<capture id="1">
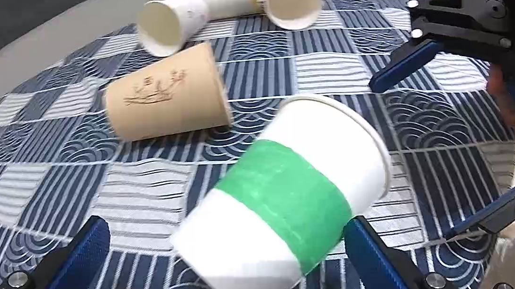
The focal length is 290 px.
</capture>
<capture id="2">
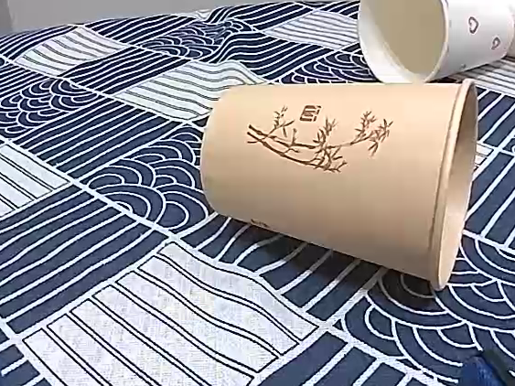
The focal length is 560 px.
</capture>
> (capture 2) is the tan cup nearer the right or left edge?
right
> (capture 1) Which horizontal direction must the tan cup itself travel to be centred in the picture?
right
